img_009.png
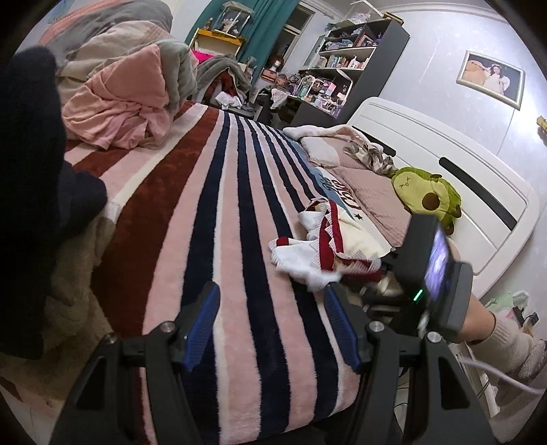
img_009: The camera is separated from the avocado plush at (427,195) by seventy-two centimetres.
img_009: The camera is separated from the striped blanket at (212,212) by thirty-three centimetres.
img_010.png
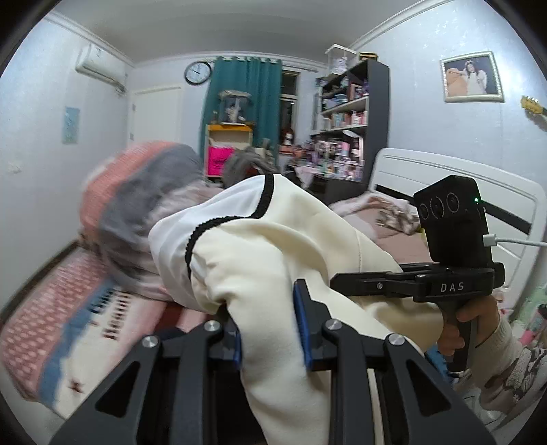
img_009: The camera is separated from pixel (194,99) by one hundred sixty-two centimetres.
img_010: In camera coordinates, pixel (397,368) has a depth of five centimetres.
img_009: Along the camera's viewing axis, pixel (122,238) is twenty centimetres out.
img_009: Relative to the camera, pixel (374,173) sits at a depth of ninety-one centimetres.
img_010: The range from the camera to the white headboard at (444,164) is ninety-three centimetres.
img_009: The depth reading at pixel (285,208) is forty-six centimetres.
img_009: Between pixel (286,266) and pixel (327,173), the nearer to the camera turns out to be pixel (286,266).
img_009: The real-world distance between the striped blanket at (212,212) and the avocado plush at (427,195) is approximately eighty-seven centimetres.
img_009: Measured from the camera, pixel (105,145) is thirty centimetres away.
